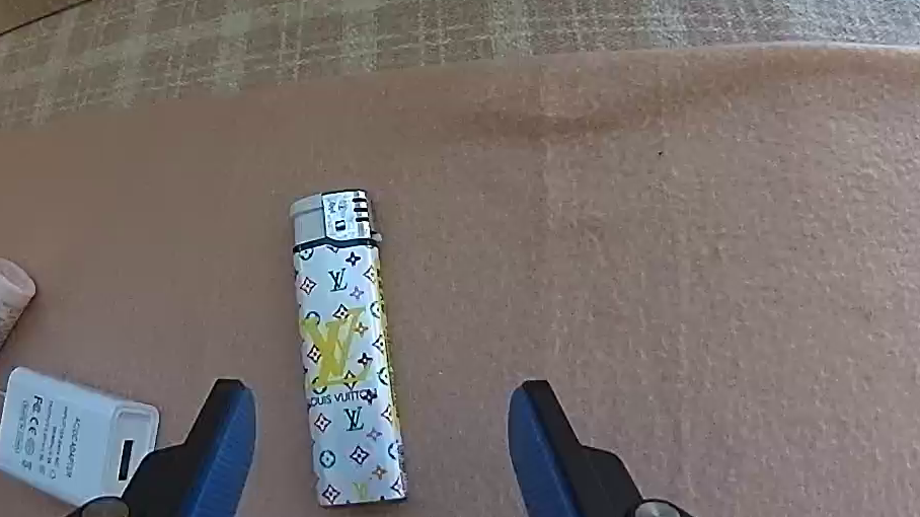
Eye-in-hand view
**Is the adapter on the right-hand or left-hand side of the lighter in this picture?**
left

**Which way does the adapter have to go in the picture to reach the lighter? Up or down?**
up

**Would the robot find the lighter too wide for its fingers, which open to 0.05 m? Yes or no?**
no

